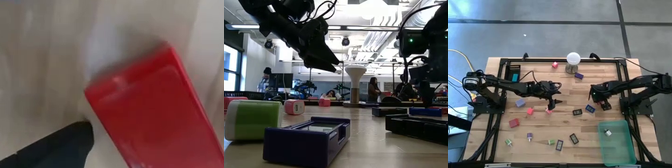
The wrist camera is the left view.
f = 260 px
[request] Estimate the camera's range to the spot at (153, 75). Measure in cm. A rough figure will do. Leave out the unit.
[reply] 8
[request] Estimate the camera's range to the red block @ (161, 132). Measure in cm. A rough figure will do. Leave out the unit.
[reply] 9
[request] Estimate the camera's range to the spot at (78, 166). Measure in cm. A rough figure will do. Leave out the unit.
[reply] 10
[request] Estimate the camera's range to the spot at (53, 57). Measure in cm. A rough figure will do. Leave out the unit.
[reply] 10
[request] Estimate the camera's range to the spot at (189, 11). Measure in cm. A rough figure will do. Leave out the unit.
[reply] 9
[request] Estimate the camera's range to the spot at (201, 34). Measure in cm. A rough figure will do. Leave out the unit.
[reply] 9
